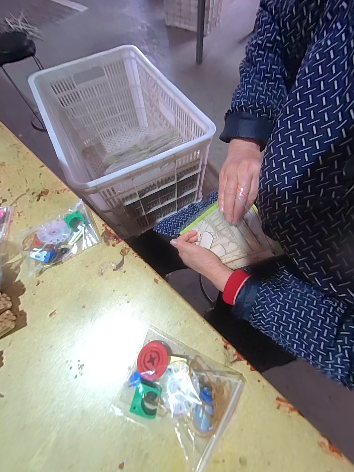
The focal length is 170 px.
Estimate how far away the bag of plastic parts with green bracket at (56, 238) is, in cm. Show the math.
Opposite edges: (24, 257), (93, 219)
Real size ≈ 11.3 cm
Size in pixels = √((93 − 24)² + (257 − 219)²) = 79 px
Distance from the camera = focal length × real size ÷ size in pixels = 170 × 11.3 ÷ 79 = 24.3 cm
